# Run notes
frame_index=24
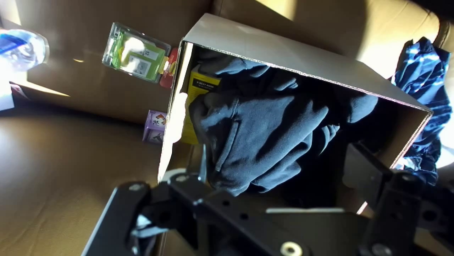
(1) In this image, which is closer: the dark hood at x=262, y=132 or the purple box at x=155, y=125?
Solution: dark hood
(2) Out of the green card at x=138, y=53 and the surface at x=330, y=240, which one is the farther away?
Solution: green card at x=138, y=53
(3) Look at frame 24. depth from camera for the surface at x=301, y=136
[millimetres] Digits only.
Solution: 467
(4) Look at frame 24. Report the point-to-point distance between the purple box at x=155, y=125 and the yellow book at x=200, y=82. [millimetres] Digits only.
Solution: 181
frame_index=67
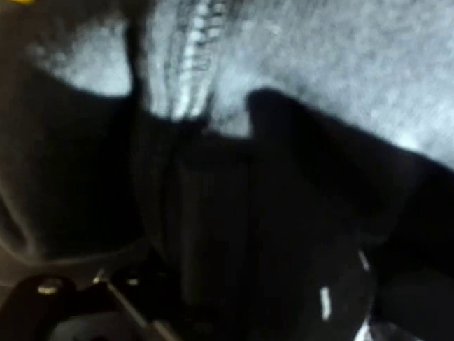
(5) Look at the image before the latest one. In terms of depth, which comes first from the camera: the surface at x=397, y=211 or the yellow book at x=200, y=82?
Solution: surface at x=397, y=211
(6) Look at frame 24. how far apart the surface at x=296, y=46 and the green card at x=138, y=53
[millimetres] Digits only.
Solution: 344
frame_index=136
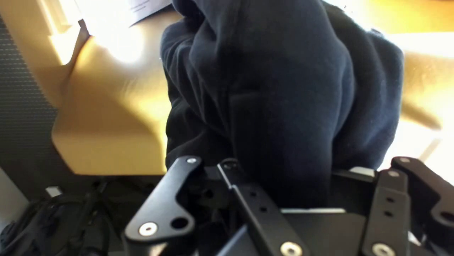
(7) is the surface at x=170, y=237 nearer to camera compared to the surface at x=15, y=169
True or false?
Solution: True
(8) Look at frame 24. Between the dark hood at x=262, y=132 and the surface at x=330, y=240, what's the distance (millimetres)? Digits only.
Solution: 389
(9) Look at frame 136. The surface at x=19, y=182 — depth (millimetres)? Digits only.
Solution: 1968
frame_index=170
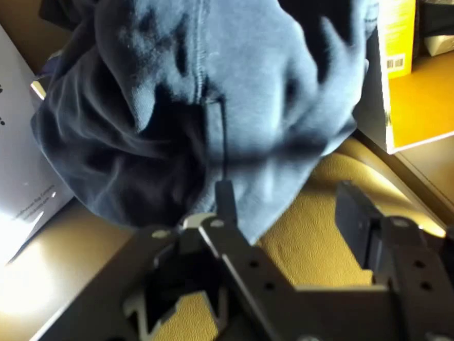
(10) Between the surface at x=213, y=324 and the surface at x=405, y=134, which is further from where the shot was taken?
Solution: surface at x=405, y=134
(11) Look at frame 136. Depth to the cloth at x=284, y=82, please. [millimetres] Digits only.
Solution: 102
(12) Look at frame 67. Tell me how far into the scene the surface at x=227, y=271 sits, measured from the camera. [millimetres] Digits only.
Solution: 114
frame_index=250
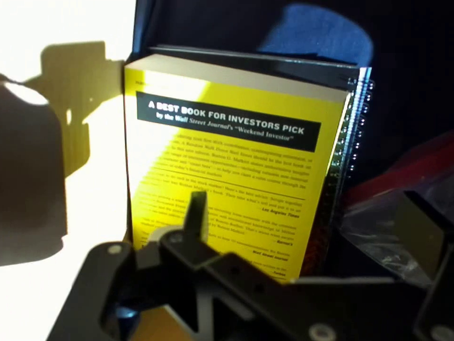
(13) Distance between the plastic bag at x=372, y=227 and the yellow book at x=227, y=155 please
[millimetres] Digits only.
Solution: 127
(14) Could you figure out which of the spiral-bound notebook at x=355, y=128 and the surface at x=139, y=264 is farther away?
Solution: spiral-bound notebook at x=355, y=128
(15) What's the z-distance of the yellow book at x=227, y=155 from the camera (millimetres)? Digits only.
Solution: 233
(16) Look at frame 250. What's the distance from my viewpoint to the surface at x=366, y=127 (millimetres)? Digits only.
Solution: 241
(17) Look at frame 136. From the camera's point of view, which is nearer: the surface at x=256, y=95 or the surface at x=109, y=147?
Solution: surface at x=256, y=95
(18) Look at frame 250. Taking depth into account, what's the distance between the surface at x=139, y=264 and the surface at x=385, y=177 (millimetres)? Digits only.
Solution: 203
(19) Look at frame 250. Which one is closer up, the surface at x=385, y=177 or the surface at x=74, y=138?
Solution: surface at x=74, y=138
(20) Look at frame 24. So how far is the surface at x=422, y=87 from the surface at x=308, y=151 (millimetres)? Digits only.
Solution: 422
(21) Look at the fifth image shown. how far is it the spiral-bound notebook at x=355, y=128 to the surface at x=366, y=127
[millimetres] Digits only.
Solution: 12
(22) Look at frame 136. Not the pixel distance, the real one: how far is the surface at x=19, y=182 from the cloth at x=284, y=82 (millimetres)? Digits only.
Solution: 2494
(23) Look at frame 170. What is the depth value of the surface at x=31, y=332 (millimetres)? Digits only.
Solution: 380
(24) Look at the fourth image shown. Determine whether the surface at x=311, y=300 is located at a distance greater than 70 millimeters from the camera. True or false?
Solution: True
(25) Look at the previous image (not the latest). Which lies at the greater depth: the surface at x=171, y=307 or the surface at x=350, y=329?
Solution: surface at x=171, y=307
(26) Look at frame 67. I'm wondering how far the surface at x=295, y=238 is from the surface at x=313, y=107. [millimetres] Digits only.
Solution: 30
